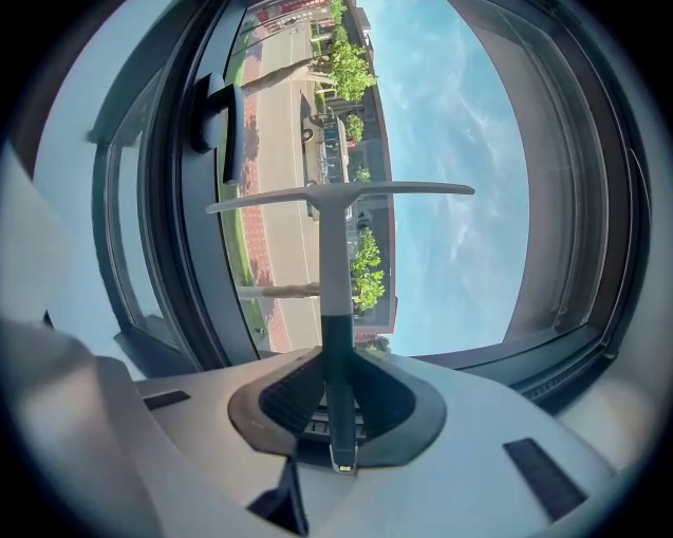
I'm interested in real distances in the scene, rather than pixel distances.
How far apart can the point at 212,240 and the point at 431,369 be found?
0.822 ft

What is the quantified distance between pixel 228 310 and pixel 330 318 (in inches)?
6.83

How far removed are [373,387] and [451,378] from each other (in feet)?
0.140

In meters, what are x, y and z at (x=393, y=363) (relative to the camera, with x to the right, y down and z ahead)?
(0.031, 0.052, 0.078)

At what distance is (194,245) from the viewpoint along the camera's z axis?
15.0 centimetres

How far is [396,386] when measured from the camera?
61 mm

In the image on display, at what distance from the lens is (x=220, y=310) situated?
181 millimetres

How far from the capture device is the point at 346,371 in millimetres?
98

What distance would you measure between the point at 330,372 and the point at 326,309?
0.045m

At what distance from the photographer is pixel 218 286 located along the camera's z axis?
0.181m

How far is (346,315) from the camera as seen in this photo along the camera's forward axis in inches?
4.11

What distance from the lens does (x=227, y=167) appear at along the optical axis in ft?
0.436

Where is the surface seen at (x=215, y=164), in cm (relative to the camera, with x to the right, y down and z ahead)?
(-16.5, -14.2, 16.4)

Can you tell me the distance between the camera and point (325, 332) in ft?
0.337

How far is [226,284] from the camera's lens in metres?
0.196

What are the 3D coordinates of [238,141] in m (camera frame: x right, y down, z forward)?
(-0.103, -0.133, 0.125)

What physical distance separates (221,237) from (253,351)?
184 millimetres

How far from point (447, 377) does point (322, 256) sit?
101 millimetres
